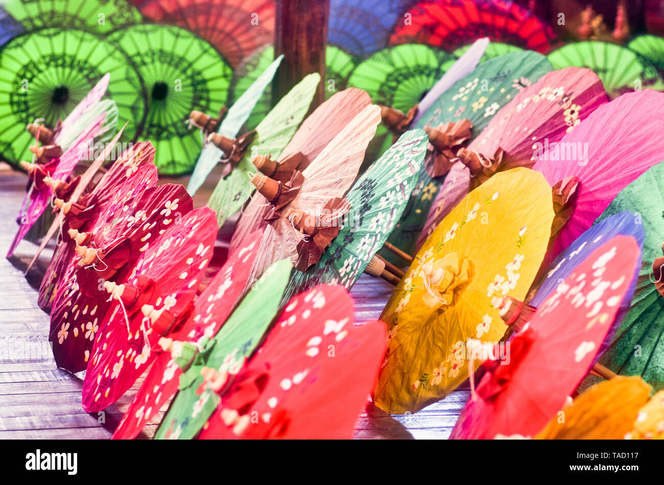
Operator: So how long's the green paper parasol at 472,108?
Robot: The real-world length of the green paper parasol at 472,108 comes to approximately 0.52 m.
Operator: how long the paper parasol at 461,287 in real life
Robot: Measured along its longest side, the paper parasol at 461,287 is about 0.42 m.
Operator: What would the magenta paper parasol at 522,132 measure tip to tip?
Robot: Measured along its longest side, the magenta paper parasol at 522,132 is about 0.45 m.
Operator: Which is nearest the camera out of the magenta paper parasol at 522,132 and the umbrella string tie at 123,310?
Robot: Measured from the camera, the closer of the magenta paper parasol at 522,132 and the umbrella string tie at 123,310 is the umbrella string tie.
Operator: How far does the magenta paper parasol at 522,132 sit from the umbrella string tie at 123,310?
Robot: The umbrella string tie at 123,310 and the magenta paper parasol at 522,132 sit about 0.79 m from each other.
